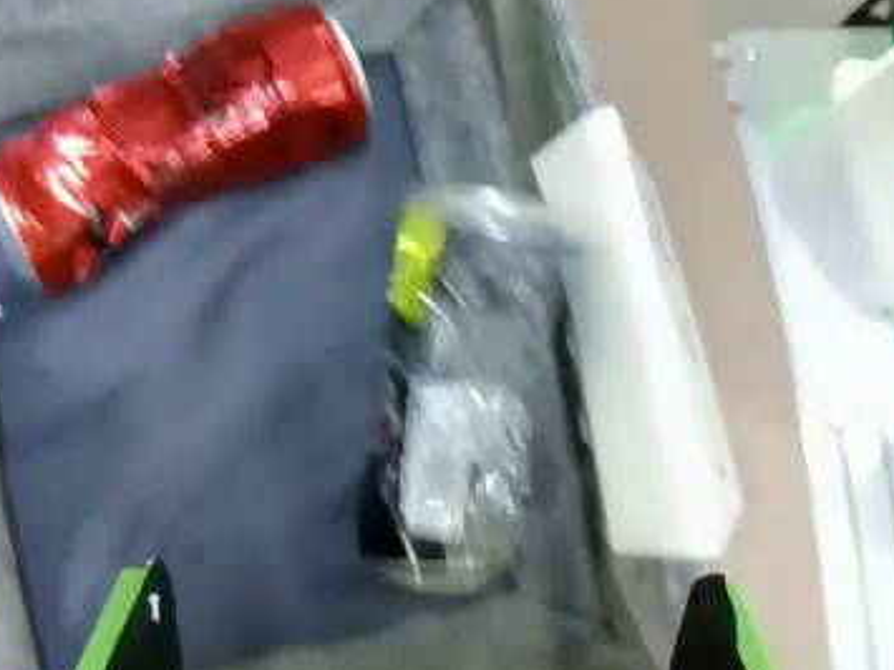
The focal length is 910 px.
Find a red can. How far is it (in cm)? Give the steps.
Position in the image: (268, 96)
Edge pixels: (3, 228), (354, 52)
Size in the image = sqrt((354 - 3)^2 + (228 - 52)^2) = 393 px
True size ≈ 13.4 cm
Distance from the camera = focal length * true size / size in the image = 910 * 13.4 / 393 = 31.0 cm
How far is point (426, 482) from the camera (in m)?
0.270
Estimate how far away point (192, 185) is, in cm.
30.6
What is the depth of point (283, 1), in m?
0.305
